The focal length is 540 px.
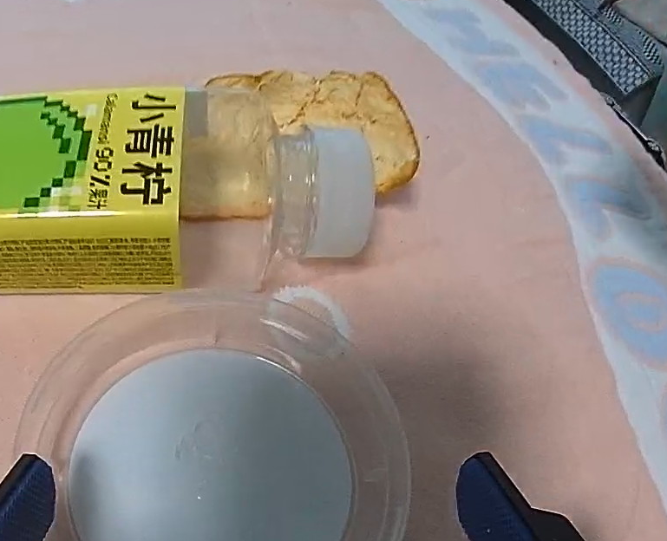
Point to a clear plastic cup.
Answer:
[211, 487]

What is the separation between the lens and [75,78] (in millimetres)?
218

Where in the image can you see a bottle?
(29, 192)

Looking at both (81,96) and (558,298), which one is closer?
(81,96)

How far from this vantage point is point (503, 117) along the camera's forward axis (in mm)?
258

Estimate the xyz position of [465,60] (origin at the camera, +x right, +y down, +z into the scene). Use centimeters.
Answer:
(7.9, -12.2, 28.9)

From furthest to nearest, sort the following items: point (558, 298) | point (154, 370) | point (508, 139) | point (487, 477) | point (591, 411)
point (508, 139), point (558, 298), point (591, 411), point (154, 370), point (487, 477)

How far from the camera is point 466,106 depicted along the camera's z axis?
25.5 cm

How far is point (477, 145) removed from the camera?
0.774ft

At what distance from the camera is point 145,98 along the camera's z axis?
138mm

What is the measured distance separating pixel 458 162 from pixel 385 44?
100 millimetres

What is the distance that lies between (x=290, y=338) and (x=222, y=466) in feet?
0.143

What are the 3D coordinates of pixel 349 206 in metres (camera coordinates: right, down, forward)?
(0.004, -0.017, 0.144)

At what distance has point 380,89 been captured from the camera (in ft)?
0.588

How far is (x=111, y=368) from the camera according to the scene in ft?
0.453

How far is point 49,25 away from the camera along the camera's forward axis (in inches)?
9.70

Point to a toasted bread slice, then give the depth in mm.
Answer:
[341,106], 176 mm

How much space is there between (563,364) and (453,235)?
0.202 ft

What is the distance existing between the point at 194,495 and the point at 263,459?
0.020 metres

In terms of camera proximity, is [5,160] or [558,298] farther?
[558,298]
